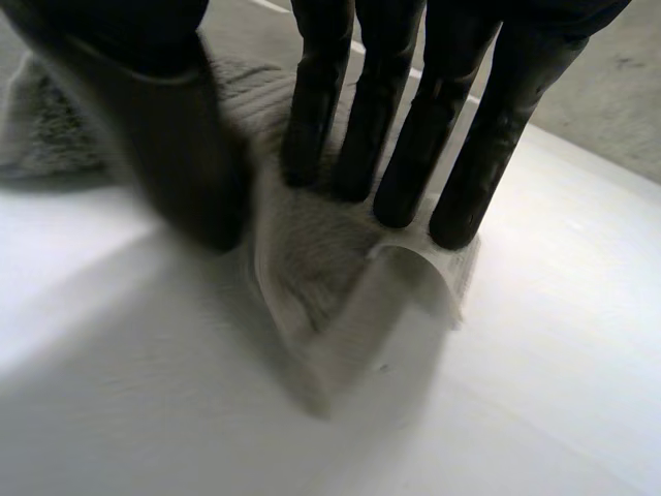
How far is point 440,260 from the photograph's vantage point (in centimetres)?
16.0

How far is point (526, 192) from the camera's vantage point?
0.891 ft

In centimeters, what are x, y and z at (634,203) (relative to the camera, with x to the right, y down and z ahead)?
(27.7, -3.7, 36.3)

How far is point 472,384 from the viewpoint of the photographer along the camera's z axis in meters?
0.114

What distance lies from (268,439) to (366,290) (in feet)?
0.193

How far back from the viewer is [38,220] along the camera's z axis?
106mm

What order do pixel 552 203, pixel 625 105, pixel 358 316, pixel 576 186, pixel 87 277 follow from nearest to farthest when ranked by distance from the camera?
pixel 87 277, pixel 358 316, pixel 552 203, pixel 576 186, pixel 625 105

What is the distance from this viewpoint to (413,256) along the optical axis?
0.153m

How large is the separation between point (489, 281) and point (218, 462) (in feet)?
0.411

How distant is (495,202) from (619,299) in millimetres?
79

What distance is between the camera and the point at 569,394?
125mm

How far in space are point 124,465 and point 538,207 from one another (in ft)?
0.848

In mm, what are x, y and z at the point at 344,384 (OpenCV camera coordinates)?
(4, 34, 99)

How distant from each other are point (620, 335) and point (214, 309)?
0.529ft

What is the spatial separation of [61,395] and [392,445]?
6.8 centimetres

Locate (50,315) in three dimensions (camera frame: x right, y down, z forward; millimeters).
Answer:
(-59, 15, 86)

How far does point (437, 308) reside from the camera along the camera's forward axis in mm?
136

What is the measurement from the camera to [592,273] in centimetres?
20.3

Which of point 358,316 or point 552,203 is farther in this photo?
point 552,203

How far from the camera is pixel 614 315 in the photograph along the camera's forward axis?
0.577ft

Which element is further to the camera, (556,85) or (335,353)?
(556,85)

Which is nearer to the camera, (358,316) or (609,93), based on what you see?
(358,316)

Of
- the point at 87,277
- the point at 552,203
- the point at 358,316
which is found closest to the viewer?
the point at 87,277
